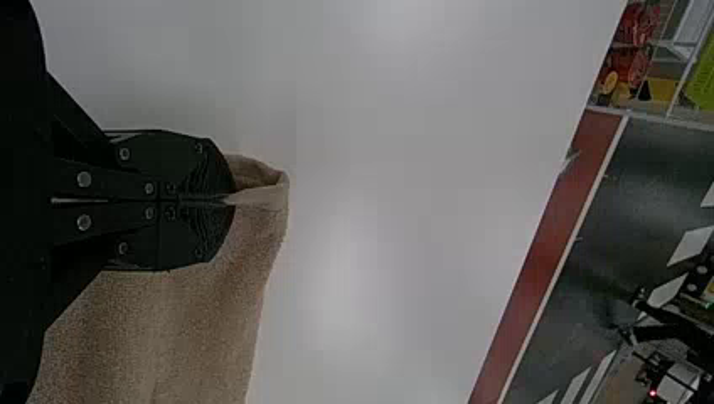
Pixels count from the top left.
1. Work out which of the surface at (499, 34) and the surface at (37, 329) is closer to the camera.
The surface at (37, 329).
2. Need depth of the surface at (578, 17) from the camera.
0.372 m.
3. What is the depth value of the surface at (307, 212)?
0.274 m.
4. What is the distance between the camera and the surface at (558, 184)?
2.312 m.
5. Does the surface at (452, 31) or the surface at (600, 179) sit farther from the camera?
The surface at (600, 179).
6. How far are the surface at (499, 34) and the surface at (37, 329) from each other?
0.353 m.
